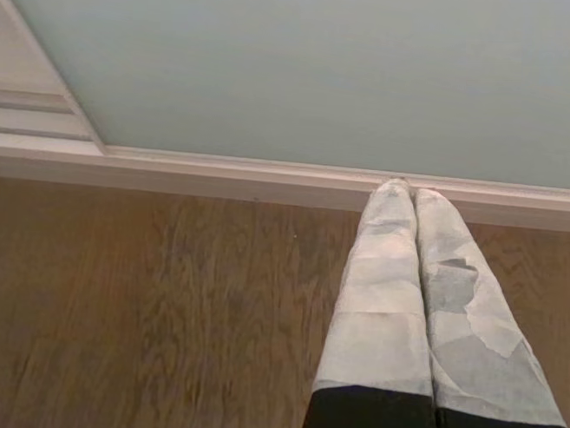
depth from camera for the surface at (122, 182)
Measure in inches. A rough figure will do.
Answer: Roughly 32in.
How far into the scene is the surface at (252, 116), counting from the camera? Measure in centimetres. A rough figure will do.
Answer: The surface at (252, 116) sits about 65cm away.
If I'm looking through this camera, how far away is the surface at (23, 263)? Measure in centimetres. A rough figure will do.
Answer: I'd estimate 77cm.
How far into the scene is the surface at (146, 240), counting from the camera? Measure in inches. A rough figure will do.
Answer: Roughly 30in.
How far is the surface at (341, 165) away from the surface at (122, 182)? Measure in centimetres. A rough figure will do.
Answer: They're about 31cm apart.
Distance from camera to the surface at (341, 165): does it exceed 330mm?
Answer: yes
